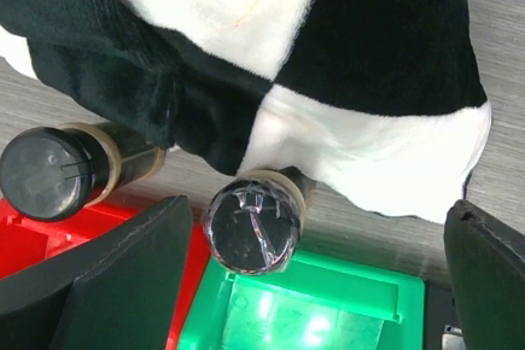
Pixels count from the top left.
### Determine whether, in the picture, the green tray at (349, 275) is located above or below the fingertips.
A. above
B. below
B. below

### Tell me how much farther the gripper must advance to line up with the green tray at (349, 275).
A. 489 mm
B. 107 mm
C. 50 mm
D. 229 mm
C. 50 mm

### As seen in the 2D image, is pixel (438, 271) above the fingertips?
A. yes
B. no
B. no

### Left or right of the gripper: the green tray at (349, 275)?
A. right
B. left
A. right

